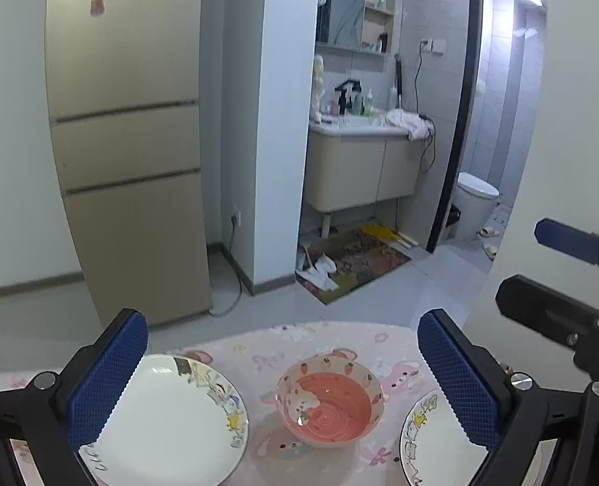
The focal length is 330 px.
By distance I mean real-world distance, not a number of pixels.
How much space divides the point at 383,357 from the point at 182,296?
1095 mm

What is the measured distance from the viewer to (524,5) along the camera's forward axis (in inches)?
82.38

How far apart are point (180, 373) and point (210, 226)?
156.3 cm

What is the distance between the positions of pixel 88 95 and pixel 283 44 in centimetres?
75.3

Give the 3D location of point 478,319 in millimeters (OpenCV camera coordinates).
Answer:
(363, 161, 581)

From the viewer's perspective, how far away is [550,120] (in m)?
0.370

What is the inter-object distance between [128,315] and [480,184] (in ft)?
8.853

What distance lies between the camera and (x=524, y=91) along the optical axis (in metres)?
2.550

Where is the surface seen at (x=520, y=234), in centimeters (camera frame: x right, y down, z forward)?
(38.2, -0.7, 47.3)

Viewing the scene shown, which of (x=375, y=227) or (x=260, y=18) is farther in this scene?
(x=375, y=227)

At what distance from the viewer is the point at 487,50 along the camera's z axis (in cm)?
244.6

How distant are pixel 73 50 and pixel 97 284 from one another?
867 millimetres

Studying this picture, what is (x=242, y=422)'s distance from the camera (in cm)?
32.7

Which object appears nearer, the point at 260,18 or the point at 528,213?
the point at 528,213

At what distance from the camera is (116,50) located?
758 mm

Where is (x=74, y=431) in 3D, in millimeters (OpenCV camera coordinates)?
(-57, 51, 60)

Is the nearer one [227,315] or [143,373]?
[143,373]

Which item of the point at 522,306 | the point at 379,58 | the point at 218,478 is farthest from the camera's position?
the point at 379,58

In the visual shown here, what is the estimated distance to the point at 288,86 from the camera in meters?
1.209

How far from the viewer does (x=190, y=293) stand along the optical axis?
4.503 feet

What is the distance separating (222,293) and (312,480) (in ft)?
4.646

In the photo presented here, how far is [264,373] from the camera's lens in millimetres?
426

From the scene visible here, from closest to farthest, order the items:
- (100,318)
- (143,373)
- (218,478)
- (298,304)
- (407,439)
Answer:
(218,478), (407,439), (143,373), (100,318), (298,304)
